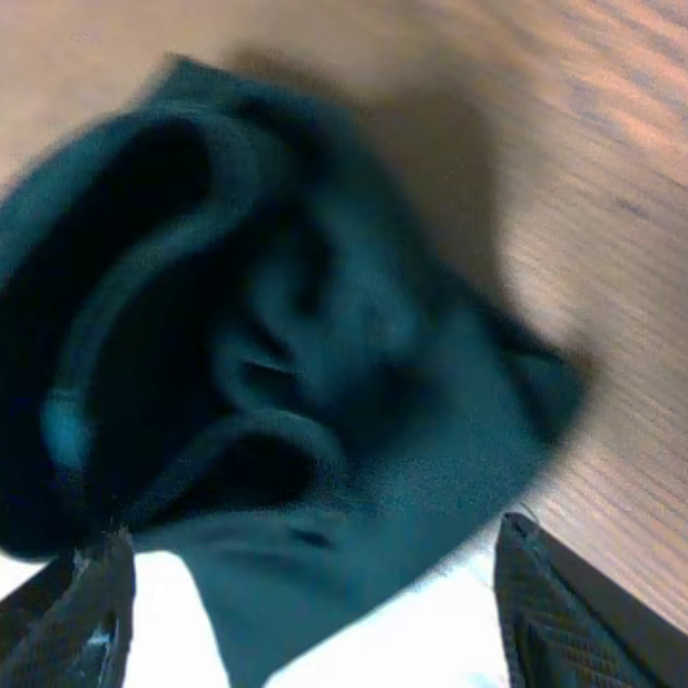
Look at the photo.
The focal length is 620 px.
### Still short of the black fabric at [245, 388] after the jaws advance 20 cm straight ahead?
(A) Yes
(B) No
(B) No

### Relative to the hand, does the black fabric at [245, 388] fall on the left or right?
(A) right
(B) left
(B) left

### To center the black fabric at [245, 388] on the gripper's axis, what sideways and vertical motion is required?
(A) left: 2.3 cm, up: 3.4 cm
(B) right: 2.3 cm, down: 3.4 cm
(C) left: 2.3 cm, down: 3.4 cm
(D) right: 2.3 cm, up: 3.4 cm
(C) left: 2.3 cm, down: 3.4 cm

